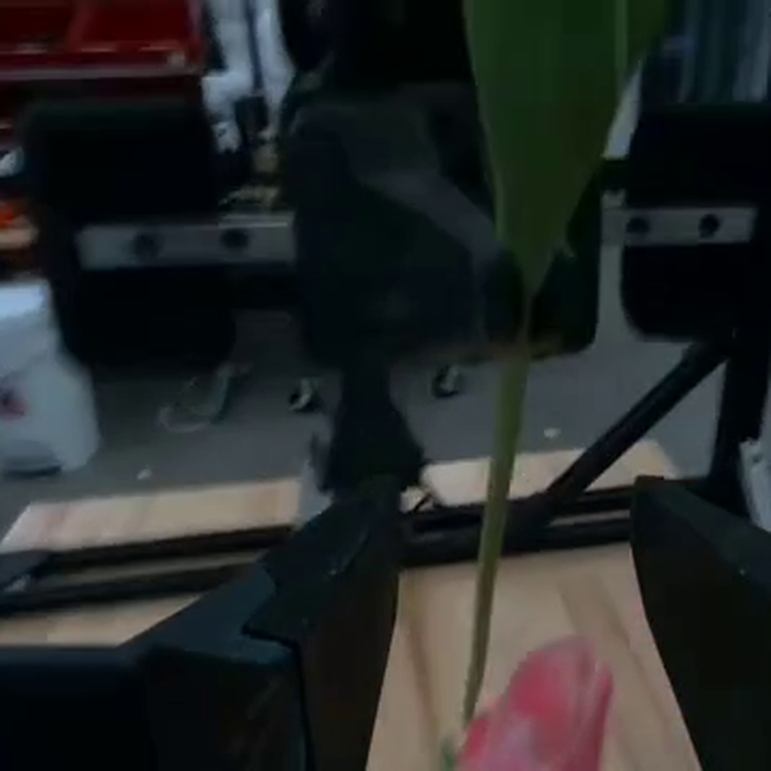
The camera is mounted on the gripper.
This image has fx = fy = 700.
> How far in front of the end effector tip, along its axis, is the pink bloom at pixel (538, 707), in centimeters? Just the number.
3.4
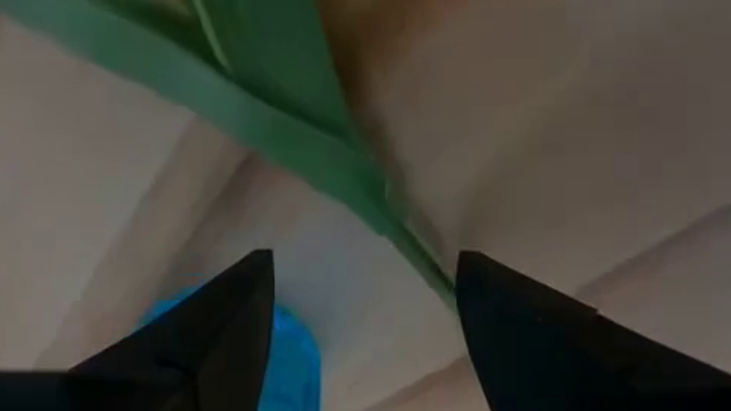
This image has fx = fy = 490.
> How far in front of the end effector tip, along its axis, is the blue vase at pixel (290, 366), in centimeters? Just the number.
0.8
